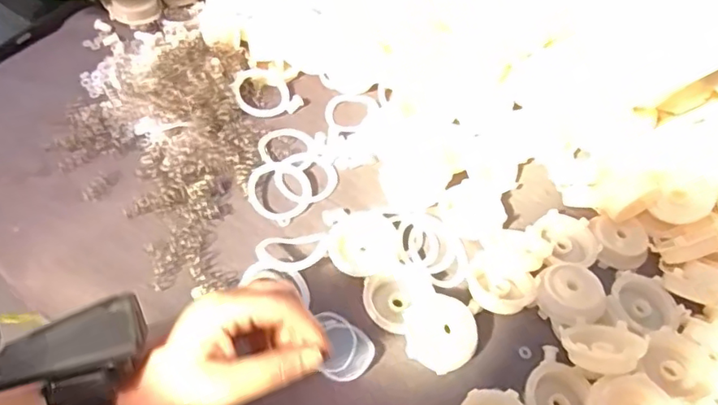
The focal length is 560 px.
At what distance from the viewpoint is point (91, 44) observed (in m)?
0.578

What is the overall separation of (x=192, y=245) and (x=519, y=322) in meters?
0.260

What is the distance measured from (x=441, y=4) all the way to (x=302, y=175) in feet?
0.808

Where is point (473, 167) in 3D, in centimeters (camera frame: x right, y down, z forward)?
(10.5, -3.2, 51.1)

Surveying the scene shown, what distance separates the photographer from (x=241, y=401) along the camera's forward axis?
11.75 inches

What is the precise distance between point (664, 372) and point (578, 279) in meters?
0.086

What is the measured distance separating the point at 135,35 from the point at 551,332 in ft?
1.585

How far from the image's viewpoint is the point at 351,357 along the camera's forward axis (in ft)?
1.304

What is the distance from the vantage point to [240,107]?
522 millimetres

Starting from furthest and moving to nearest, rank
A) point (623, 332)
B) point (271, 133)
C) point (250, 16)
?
point (250, 16), point (271, 133), point (623, 332)

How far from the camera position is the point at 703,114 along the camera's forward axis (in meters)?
0.534

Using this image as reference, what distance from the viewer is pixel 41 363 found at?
0.892 ft

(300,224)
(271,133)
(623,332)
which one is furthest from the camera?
(271,133)

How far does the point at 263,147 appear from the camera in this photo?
19.91 inches

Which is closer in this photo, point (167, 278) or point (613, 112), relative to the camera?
point (167, 278)

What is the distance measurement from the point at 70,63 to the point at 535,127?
463 millimetres

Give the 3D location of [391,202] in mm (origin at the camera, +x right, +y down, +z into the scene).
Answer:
(28, 0, 493)

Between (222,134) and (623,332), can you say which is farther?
(222,134)

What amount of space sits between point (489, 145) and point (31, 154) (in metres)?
0.408

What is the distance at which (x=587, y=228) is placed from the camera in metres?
0.481

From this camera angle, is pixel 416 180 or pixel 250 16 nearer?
pixel 416 180

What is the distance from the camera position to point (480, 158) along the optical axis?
518 mm

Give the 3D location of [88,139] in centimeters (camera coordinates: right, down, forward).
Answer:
(-23.9, -5.5, 49.4)
